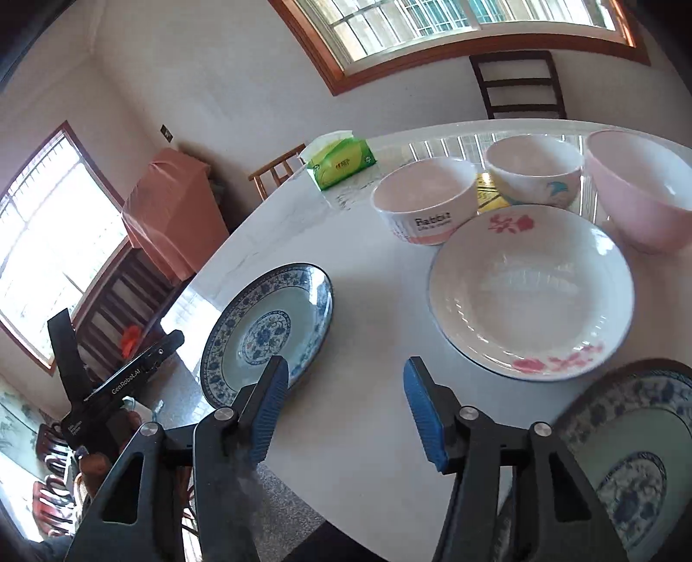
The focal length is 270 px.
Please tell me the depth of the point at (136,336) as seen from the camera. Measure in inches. Roughly 76.8in.
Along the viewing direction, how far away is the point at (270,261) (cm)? Its depth is about 42.3cm.
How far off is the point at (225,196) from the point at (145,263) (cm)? Around 111.4cm, point to point.
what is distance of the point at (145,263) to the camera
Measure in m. 2.183m, roughly.
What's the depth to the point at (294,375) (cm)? Somewhere near 22.2cm.
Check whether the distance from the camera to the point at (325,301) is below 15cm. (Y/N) N
